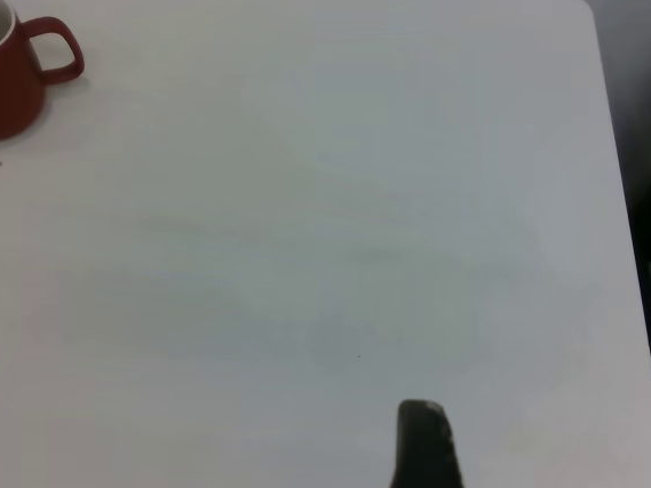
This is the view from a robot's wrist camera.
Input: So how far away from us is the spot at pixel x=319, y=321 in this picture? A rough figure will do.
Output: ~50 cm
Input: Find the depth of the spot at pixel x=103, y=344. A rough figure will do.
Output: ~47 cm
Input: The spot at pixel x=106, y=477 or the spot at pixel x=430, y=218: which one is nearer the camera?
Output: The spot at pixel x=106, y=477
Input: Taking depth into account, what's the distance between the spot at pixel x=319, y=321 and the spot at pixel x=103, y=344? A rough figure will do.
Output: ~15 cm
Input: How far does the spot at pixel x=261, y=377 lie from the point of view of this shot? A rough figure will do.
Output: ~47 cm
Input: Would you say the spot at pixel x=97, y=263 lies more than 90 cm from where the camera is?
Output: No
